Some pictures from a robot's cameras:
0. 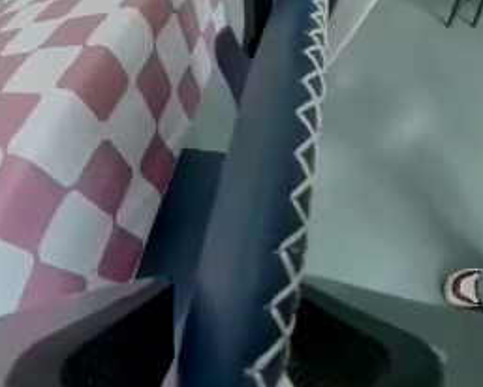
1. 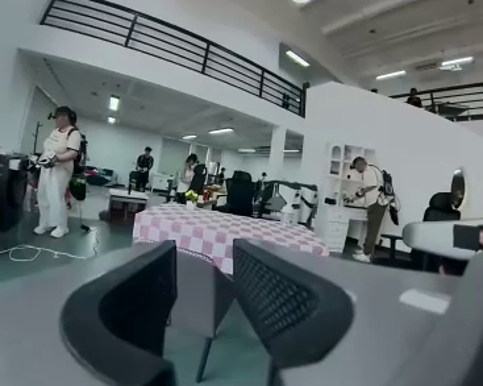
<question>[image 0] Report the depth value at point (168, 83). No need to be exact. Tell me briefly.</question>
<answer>In camera coordinates, point (168, 83) has a depth of 37 cm.</answer>
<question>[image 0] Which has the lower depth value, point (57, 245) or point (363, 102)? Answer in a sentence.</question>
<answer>Of point (57, 245) and point (363, 102), the lower depth value goes to point (57, 245).</answer>
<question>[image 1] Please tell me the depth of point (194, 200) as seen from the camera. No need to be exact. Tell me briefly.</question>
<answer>The camera sees point (194, 200) at a depth of 157 cm.</answer>
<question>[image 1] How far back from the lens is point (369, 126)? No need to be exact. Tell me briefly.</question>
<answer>Point (369, 126) is at a depth of 354 cm.</answer>
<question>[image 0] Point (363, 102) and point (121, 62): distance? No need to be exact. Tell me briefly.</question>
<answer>Between point (363, 102) and point (121, 62), the distance is 103 cm.</answer>
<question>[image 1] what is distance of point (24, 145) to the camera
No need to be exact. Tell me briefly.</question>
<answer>The camera sees point (24, 145) at a depth of 233 cm.</answer>
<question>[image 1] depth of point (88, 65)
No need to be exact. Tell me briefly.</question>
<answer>The range from the camera to point (88, 65) is 196 cm.</answer>
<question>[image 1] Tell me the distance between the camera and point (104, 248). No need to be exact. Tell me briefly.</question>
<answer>Judging by eye, point (104, 248) is 196 cm from the camera.</answer>
